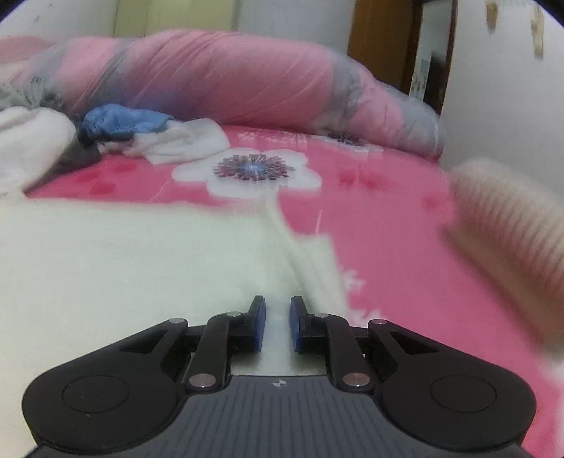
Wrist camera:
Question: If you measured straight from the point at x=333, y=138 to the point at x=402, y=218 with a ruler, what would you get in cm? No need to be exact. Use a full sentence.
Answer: The straight-line distance between the point at x=333, y=138 and the point at x=402, y=218 is 46 cm.

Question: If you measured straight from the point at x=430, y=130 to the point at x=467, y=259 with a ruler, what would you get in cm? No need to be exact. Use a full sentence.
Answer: The straight-line distance between the point at x=430, y=130 and the point at x=467, y=259 is 69 cm.

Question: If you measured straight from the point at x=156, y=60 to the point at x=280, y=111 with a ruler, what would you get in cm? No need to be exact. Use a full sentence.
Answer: The straight-line distance between the point at x=156, y=60 and the point at x=280, y=111 is 36 cm.

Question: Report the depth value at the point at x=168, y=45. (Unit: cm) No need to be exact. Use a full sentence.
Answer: The range from the camera to the point at x=168, y=45 is 48 cm.

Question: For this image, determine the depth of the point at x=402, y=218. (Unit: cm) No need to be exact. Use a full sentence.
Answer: The point at x=402, y=218 is at a depth of 34 cm.

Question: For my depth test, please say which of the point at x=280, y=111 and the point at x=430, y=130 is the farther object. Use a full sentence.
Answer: For the point at x=280, y=111 versus the point at x=430, y=130, the deeper object is the point at x=430, y=130.

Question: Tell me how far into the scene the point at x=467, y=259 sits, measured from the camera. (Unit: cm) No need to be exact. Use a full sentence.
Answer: In camera coordinates, the point at x=467, y=259 has a depth of 28 cm.

